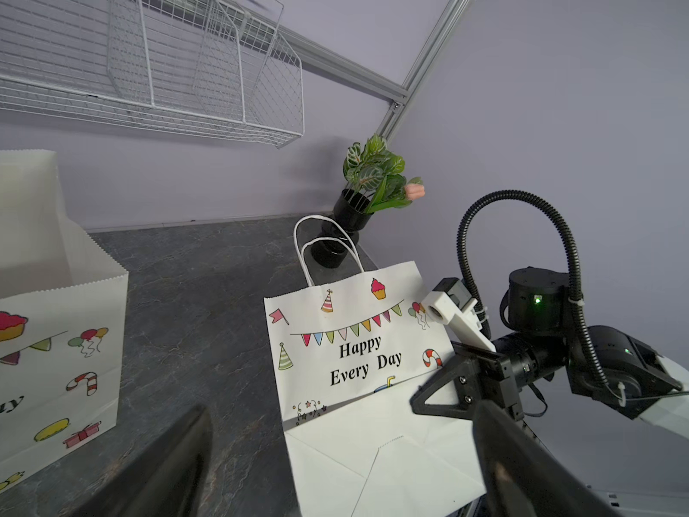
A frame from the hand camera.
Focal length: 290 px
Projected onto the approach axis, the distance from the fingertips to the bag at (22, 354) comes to 0.086 metres.
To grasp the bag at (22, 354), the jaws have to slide left.
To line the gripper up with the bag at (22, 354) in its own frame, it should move 0.215 metres left and 0.058 metres down.
